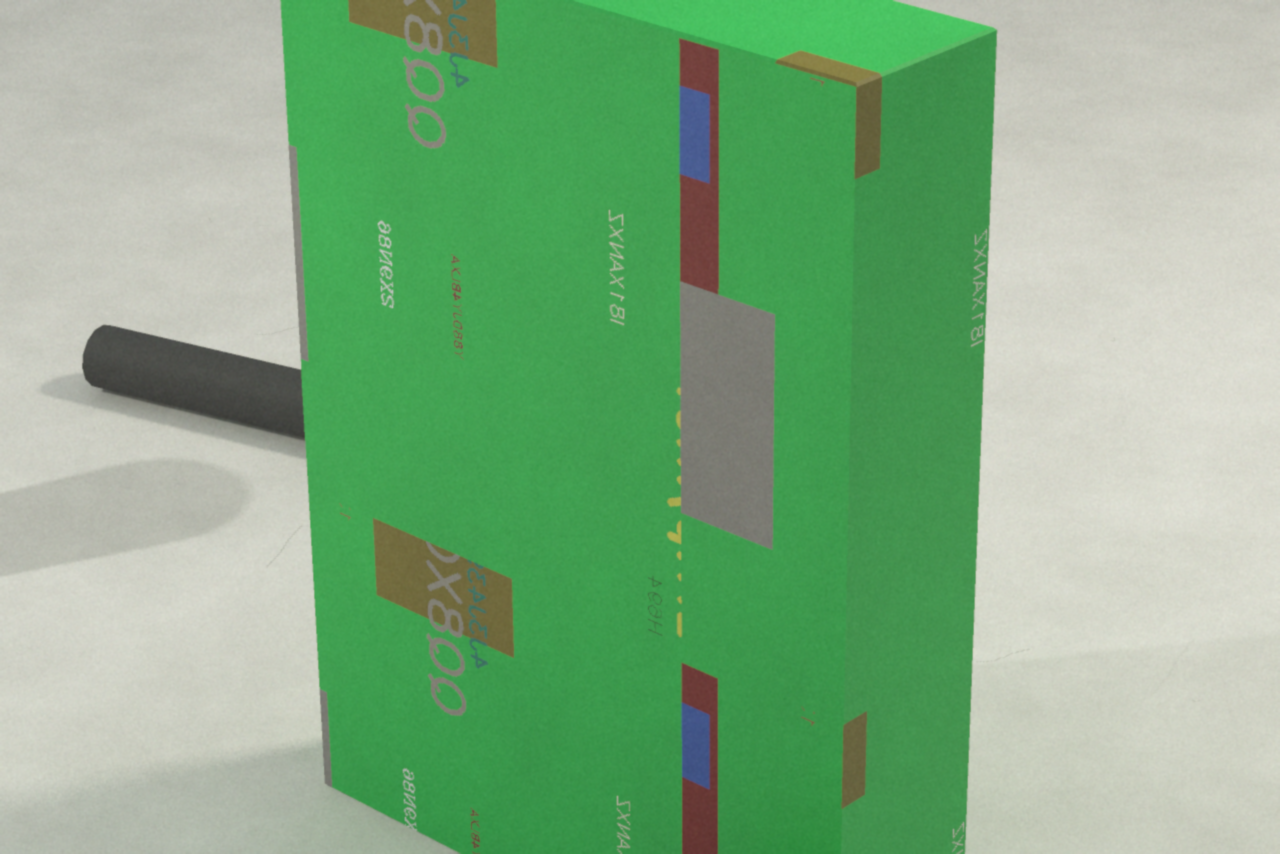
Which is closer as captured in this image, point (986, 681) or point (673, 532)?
point (673, 532)

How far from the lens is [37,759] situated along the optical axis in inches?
41.96

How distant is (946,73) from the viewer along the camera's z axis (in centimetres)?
83.0

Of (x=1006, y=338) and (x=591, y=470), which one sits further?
(x=1006, y=338)

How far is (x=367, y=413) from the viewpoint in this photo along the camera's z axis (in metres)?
0.974

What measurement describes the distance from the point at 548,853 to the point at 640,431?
0.153m

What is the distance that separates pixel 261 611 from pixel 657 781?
0.254 m

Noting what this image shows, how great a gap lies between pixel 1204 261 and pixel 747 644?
0.580 metres

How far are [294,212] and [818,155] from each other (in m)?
0.204

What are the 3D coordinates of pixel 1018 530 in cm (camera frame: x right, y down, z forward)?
(13.4, 3.7, 120.1)

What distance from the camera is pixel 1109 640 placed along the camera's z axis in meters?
1.129

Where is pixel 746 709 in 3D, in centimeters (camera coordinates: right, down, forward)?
(2.8, 7.5, 90.4)

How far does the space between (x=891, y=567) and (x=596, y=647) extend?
0.103 meters

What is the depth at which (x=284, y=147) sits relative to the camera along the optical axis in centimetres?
155.1

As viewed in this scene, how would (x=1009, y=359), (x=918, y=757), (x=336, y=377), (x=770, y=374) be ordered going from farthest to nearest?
1. (x=1009, y=359)
2. (x=336, y=377)
3. (x=918, y=757)
4. (x=770, y=374)

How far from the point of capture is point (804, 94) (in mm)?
816

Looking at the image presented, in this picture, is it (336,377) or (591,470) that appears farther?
(336,377)

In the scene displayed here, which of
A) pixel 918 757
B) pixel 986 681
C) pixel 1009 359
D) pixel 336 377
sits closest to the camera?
pixel 918 757

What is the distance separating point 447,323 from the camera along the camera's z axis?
93.6 cm

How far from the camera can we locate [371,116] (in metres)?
0.930

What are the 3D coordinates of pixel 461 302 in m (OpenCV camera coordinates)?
(-0.049, -0.034, 0.929)

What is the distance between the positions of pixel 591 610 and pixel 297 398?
348mm

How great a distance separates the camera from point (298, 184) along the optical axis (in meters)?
0.961
